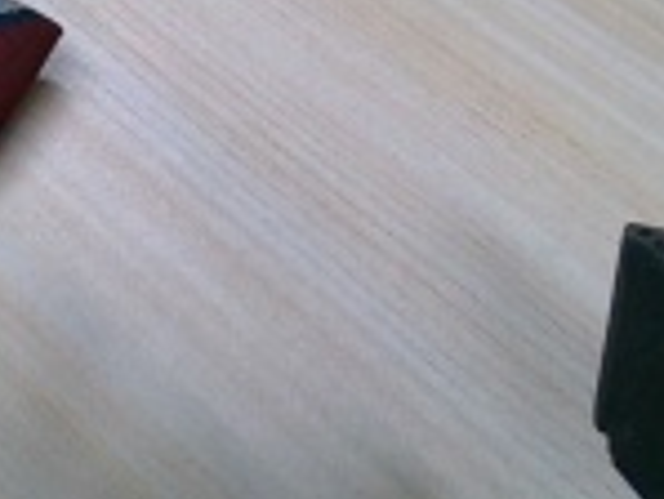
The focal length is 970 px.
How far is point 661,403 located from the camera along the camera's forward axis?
3.61 inches

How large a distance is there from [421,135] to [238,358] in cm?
4.8

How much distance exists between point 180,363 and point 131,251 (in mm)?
18

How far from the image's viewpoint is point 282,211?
5.68 inches

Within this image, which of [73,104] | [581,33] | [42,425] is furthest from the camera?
[581,33]

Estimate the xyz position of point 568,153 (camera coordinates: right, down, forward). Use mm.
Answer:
(37, -15, 159)

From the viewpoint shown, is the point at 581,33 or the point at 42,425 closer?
the point at 42,425

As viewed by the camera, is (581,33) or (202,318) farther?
(581,33)

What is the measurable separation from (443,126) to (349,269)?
30 millimetres

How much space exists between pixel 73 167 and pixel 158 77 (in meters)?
0.021

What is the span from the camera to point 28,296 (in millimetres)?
131

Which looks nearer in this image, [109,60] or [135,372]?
[135,372]

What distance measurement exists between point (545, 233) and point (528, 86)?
0.089ft

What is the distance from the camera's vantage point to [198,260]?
13.8 centimetres

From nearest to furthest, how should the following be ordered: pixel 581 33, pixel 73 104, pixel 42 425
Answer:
pixel 42 425
pixel 73 104
pixel 581 33

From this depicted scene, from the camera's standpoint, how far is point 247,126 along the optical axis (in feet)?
0.490

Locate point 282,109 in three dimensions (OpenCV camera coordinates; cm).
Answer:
(-0.8, -2.2, 15.2)

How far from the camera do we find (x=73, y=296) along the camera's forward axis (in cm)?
13.2

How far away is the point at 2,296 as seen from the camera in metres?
0.130

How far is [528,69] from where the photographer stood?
16.5 centimetres

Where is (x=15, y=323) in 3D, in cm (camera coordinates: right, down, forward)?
(-4.3, 1.0, 12.9)

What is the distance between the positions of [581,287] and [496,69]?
4.0cm

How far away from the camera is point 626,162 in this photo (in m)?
0.161
